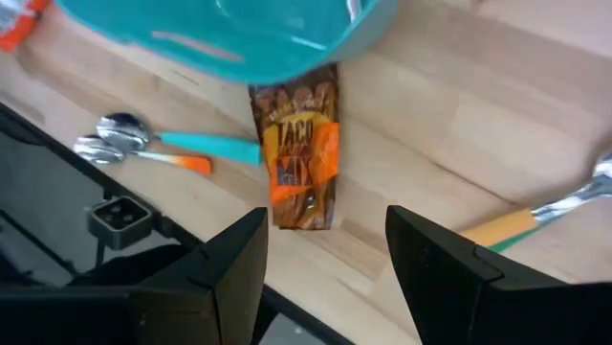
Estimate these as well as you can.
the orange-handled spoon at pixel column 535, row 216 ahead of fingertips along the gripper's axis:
8 cm
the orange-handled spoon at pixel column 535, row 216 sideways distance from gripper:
14 cm right
